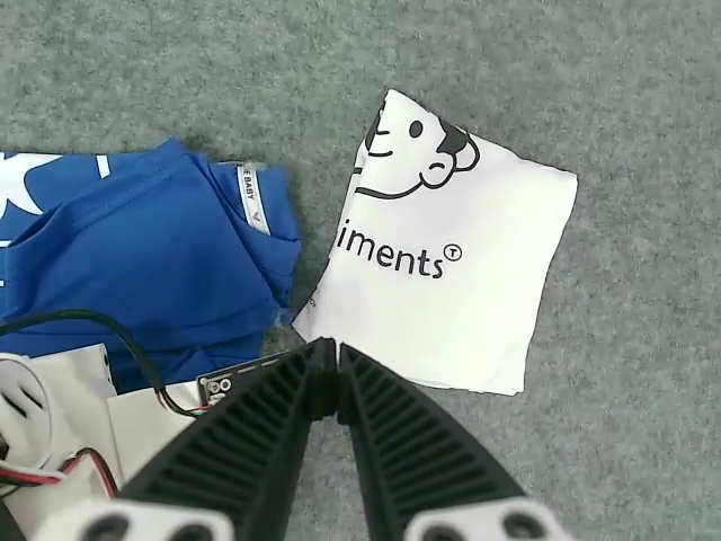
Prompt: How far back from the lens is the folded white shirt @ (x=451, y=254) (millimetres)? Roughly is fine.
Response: 322 mm.

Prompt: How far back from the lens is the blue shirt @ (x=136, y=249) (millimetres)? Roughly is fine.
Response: 274 mm.

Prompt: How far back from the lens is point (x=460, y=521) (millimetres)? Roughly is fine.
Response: 74 mm.

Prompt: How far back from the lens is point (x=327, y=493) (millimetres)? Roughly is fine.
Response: 314 mm.

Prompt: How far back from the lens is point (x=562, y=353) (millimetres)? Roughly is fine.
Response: 366 mm.

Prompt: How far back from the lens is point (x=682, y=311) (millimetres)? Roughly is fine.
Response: 398 mm.

